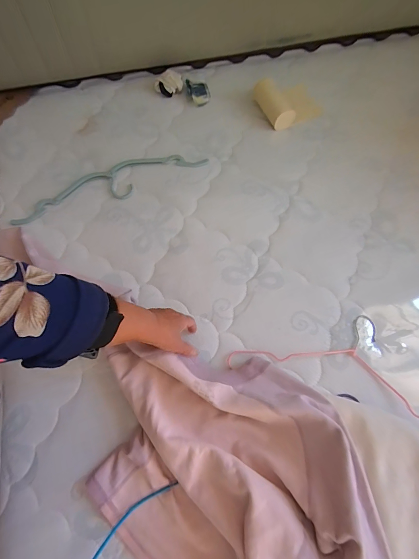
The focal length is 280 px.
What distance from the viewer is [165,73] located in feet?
2.386

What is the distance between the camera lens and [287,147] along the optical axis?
0.694m

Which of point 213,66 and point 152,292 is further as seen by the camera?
point 213,66

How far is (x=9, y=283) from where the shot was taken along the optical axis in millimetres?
226

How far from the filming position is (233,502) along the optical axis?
0.373m

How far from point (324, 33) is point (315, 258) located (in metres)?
0.714

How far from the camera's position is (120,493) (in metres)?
0.407

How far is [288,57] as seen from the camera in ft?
2.770

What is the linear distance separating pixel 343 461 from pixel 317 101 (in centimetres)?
81.4

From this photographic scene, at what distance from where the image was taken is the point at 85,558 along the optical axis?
1.256 feet

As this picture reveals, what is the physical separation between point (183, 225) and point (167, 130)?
0.276 m

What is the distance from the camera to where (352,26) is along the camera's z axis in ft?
2.714

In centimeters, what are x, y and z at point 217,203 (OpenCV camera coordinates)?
(1.8, -16.8, 62.5)

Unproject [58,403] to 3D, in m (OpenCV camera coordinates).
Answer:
(-0.248, 0.204, 0.463)

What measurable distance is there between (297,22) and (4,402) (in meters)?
1.073

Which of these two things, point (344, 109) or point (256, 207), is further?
point (344, 109)

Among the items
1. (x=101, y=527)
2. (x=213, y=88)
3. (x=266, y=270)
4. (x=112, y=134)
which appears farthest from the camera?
(x=213, y=88)

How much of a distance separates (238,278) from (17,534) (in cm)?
51.3

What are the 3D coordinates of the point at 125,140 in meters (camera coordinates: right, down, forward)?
(-0.202, -0.333, 0.679)

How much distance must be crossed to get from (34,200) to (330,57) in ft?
3.032

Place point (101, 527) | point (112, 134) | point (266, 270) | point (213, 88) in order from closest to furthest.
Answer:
point (101, 527)
point (266, 270)
point (112, 134)
point (213, 88)

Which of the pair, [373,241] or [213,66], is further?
[213,66]

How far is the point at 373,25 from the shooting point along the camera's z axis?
84.8 cm
